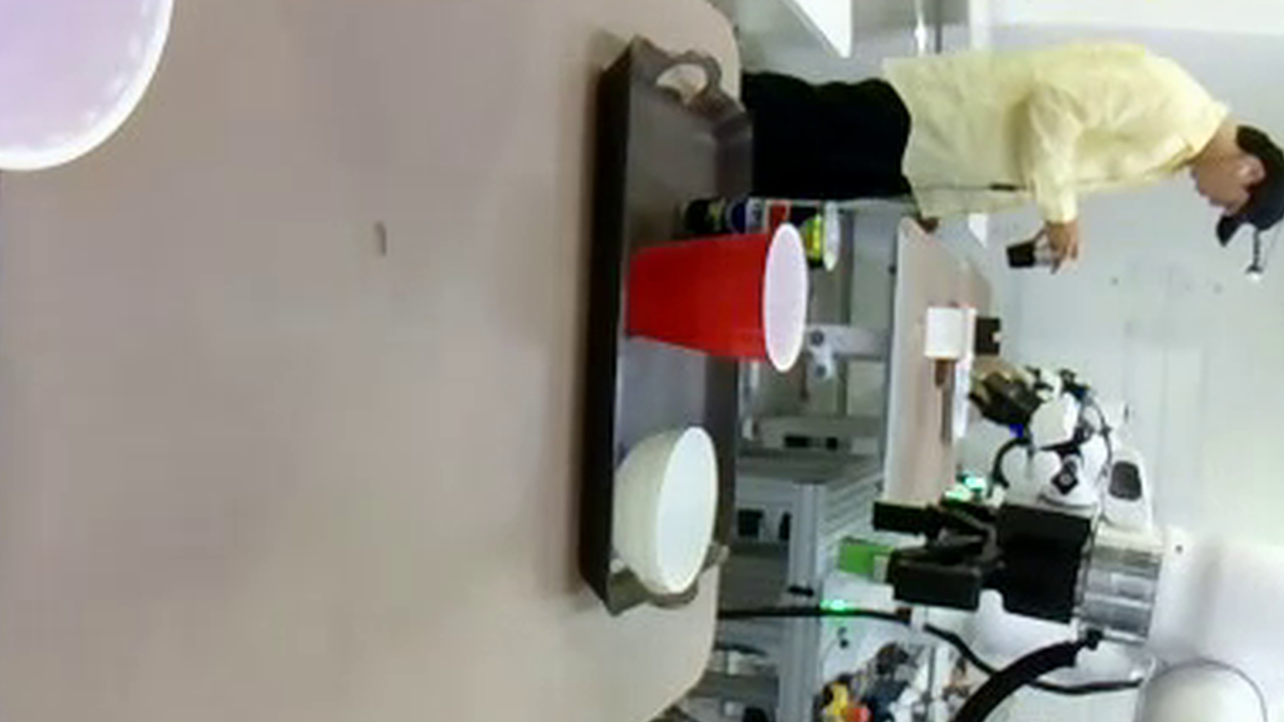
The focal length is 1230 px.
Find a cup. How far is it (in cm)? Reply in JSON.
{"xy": [726, 293], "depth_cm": 79.5}
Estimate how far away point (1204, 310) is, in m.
4.153
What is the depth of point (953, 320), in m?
2.640
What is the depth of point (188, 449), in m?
0.461
